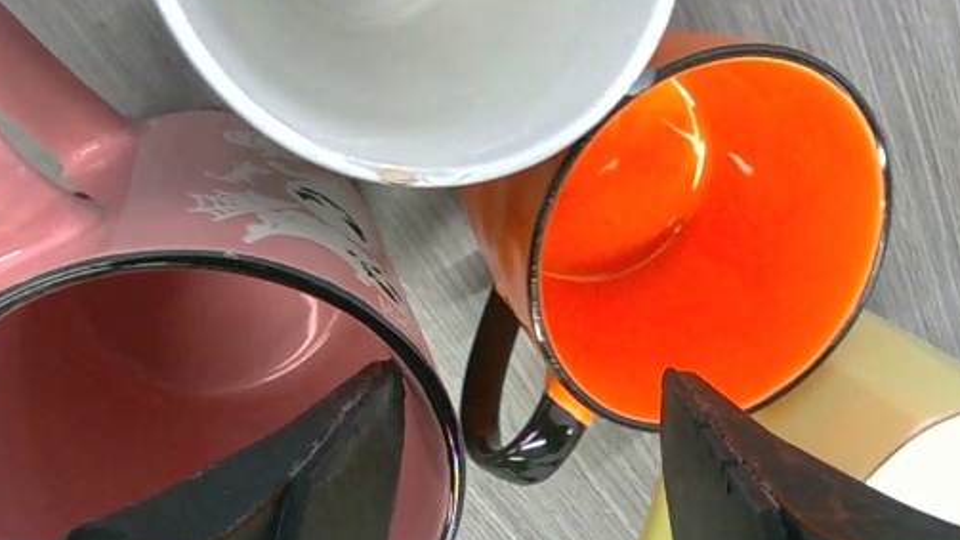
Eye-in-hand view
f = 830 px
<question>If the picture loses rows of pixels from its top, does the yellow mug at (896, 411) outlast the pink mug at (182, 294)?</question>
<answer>Yes</answer>
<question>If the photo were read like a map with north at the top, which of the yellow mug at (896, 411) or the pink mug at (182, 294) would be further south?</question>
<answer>The yellow mug</answer>
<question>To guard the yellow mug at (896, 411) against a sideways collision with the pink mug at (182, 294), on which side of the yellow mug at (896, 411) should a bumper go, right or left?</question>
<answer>Left</answer>
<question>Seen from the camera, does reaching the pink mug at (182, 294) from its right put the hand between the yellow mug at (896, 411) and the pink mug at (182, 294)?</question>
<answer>Yes</answer>
